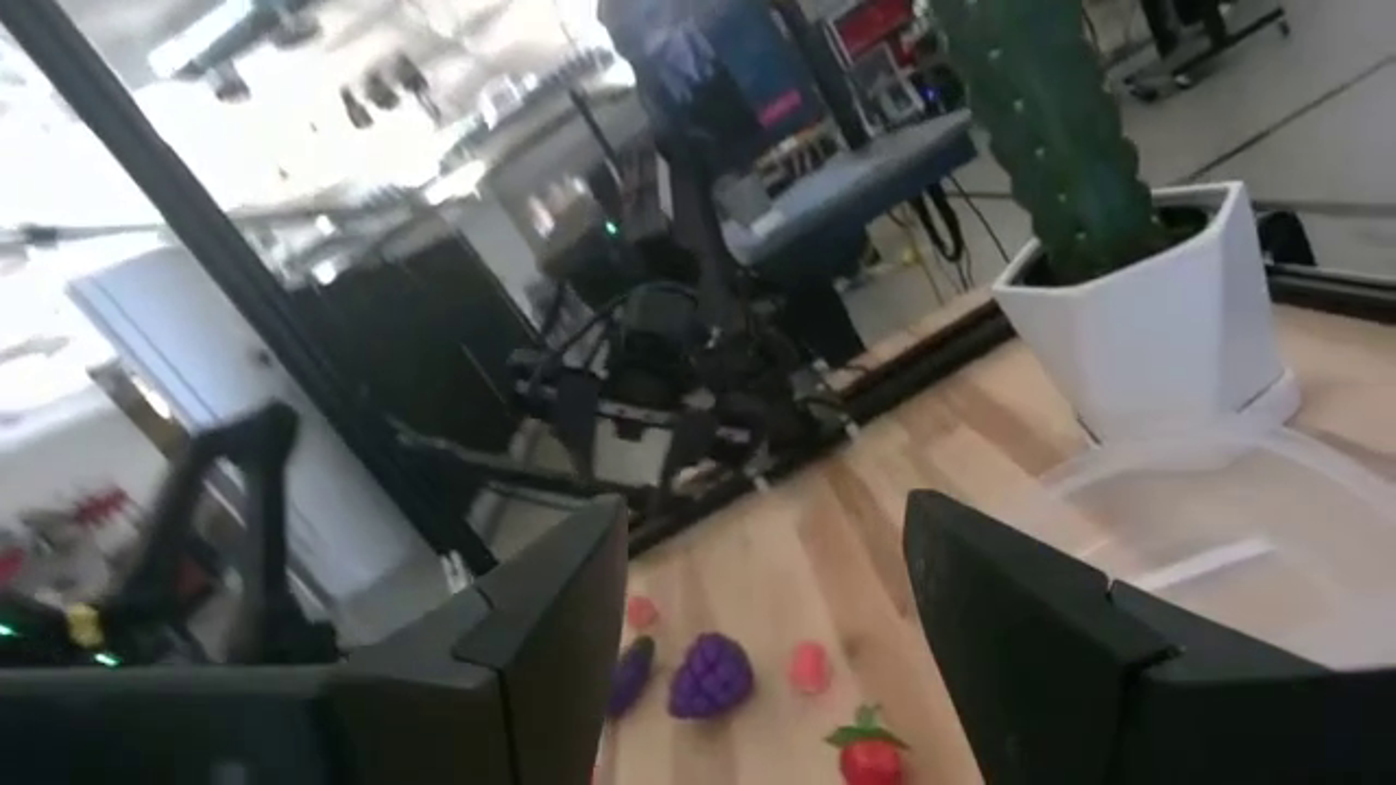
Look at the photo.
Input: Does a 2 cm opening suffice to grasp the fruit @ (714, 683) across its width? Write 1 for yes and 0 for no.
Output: 0
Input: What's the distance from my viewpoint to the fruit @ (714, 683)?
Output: 46.1 cm
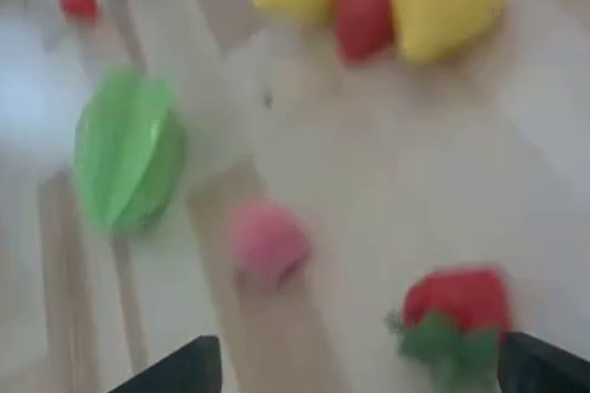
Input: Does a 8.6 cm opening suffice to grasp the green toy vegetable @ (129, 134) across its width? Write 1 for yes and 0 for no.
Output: 1
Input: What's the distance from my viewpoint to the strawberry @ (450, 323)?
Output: 14.8 cm
